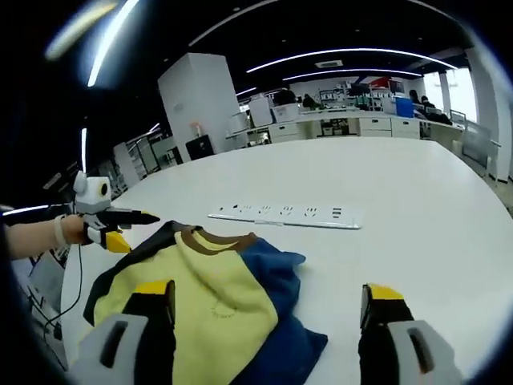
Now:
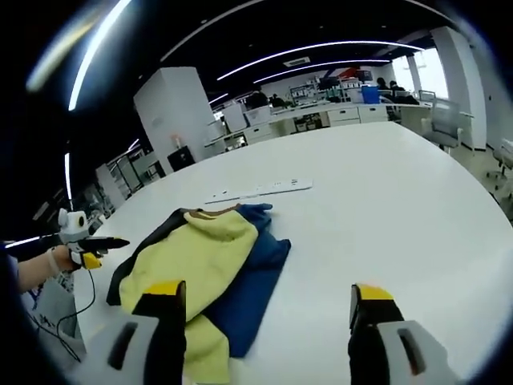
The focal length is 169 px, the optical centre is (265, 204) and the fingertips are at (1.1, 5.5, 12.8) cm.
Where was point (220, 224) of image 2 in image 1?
[216, 274]
